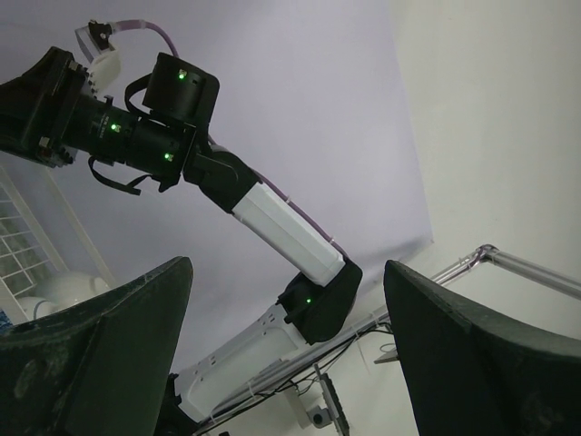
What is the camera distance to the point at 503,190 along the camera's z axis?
3.783 ft

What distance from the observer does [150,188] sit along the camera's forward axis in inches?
27.94

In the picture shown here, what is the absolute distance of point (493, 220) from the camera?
3.863 feet

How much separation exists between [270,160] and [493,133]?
2.375ft

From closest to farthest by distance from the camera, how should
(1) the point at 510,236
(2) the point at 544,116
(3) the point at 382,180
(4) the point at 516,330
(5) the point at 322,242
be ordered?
1. (4) the point at 516,330
2. (5) the point at 322,242
3. (3) the point at 382,180
4. (2) the point at 544,116
5. (1) the point at 510,236

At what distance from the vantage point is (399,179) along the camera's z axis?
94.6 cm

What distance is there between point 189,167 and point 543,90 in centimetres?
119.3

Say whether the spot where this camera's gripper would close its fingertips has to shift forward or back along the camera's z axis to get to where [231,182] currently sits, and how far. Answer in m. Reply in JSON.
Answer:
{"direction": "forward", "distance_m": 0.252}

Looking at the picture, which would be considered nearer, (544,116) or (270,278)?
(270,278)

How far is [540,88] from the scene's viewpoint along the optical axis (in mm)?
1083

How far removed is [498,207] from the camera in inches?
46.02

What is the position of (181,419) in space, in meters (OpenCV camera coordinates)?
(-0.150, 0.275, 0.488)

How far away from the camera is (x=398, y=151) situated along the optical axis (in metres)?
0.918

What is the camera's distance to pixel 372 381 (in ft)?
3.635

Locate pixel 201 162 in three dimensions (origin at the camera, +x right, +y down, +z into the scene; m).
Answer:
(-0.094, -0.062, 0.378)

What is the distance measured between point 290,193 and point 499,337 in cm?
76.5

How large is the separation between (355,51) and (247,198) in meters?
0.552

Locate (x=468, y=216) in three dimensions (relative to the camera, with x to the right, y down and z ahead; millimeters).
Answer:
(573, -13, 1128)

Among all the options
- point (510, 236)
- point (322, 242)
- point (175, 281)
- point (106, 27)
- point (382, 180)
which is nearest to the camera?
point (175, 281)

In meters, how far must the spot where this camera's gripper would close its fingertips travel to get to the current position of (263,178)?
0.303

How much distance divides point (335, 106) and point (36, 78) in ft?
1.990

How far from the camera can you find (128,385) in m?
0.093

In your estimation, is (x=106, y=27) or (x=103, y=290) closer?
(x=106, y=27)

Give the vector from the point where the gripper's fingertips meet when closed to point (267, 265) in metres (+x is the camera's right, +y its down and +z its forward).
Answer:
(-0.054, 0.088, 0.698)

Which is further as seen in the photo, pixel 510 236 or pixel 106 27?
pixel 510 236

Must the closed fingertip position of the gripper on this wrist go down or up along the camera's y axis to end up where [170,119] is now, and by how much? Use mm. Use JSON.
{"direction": "up", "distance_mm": 125}

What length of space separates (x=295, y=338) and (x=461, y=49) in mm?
880
